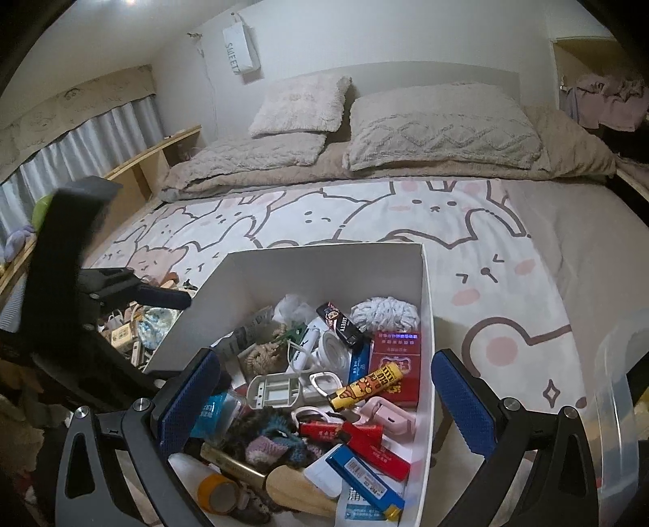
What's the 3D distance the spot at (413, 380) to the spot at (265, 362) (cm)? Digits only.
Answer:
16.4
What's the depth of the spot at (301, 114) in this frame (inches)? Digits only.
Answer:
31.9
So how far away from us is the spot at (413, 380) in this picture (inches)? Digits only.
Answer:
9.1
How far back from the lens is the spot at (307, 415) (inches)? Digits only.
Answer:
8.6
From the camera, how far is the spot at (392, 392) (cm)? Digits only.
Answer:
22.6
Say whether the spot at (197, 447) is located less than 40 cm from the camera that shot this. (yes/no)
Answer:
yes
